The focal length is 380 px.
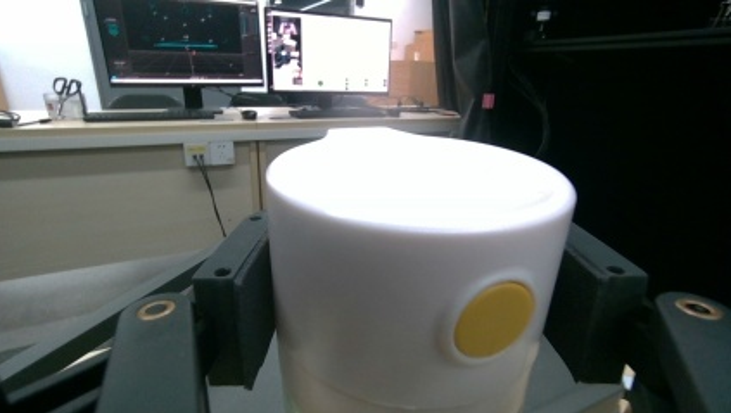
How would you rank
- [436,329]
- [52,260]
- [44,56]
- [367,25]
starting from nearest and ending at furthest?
[436,329] → [52,260] → [367,25] → [44,56]

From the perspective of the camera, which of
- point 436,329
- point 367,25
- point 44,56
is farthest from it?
point 44,56

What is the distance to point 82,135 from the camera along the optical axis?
3.939 feet

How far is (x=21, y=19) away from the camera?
243.1cm

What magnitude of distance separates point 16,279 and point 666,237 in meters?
2.13

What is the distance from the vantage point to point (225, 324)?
71 mm

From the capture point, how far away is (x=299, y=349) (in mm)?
73

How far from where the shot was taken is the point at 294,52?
169.7cm

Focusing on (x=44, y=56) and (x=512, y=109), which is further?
(x=44, y=56)

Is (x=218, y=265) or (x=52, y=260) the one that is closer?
(x=218, y=265)

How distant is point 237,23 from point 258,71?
0.688ft

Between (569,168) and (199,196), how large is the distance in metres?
1.41

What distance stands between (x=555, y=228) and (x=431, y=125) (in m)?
1.75

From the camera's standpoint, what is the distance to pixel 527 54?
1.41 meters

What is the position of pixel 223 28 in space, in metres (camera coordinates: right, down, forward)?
(-0.604, -0.759, 1.596)

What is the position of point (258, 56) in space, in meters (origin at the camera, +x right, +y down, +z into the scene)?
(-0.483, -0.678, 1.690)

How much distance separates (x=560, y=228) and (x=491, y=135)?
156.1 centimetres

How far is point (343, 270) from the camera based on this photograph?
6.1 cm

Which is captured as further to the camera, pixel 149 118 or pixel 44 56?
pixel 44 56

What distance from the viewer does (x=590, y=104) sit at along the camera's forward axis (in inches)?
51.53

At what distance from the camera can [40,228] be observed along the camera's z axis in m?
1.24

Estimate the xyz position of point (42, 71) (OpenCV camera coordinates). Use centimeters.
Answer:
(-221.3, -92.3, 255.5)

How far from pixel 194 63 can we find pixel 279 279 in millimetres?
1781
